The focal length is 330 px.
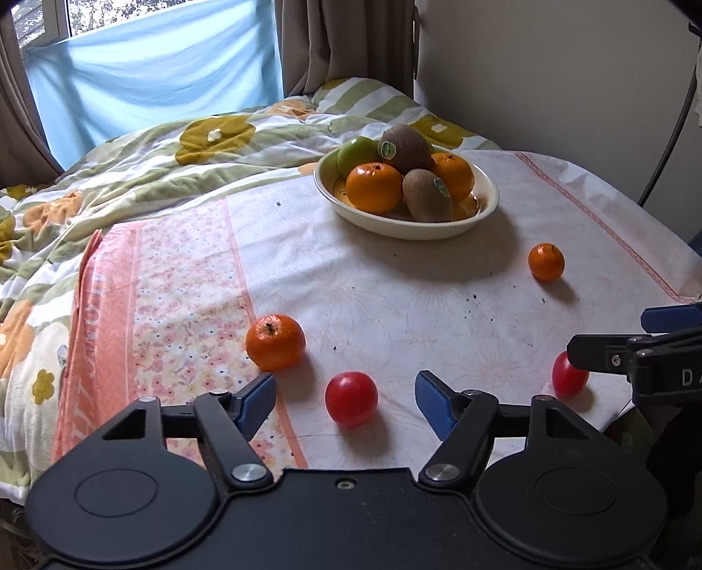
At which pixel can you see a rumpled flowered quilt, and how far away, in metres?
[132,176], 0.774 metres

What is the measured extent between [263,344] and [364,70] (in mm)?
1402

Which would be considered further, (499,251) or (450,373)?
(499,251)

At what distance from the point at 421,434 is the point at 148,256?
0.309 metres

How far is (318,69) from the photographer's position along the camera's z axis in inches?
41.29

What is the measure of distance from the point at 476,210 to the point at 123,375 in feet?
1.236

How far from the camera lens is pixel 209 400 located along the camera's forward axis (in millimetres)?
94

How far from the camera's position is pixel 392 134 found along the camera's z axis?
0.998 ft

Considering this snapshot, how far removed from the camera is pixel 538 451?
0.062 metres

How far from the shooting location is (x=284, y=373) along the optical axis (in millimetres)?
218

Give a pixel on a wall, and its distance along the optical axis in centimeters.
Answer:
[549, 66], 66.1 centimeters

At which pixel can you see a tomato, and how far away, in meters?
(351, 398), 0.182 meters

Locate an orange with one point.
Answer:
(275,342)

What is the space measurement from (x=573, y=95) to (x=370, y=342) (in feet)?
3.318

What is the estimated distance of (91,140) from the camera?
1024mm

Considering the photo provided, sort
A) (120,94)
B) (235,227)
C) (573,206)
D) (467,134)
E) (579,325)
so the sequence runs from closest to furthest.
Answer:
(579,325) → (235,227) → (573,206) → (467,134) → (120,94)

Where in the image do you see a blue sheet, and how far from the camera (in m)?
[154, 75], 0.985 m

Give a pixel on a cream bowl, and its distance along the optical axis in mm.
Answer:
[487, 193], 325 mm

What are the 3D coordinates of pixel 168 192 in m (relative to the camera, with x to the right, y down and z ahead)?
(-0.444, -0.280, 0.700)

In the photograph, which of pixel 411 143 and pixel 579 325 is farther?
pixel 411 143

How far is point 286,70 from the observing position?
1.105 m

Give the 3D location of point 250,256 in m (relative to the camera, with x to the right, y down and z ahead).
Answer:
(-0.089, -0.045, 0.294)

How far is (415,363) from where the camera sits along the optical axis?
8.76 inches
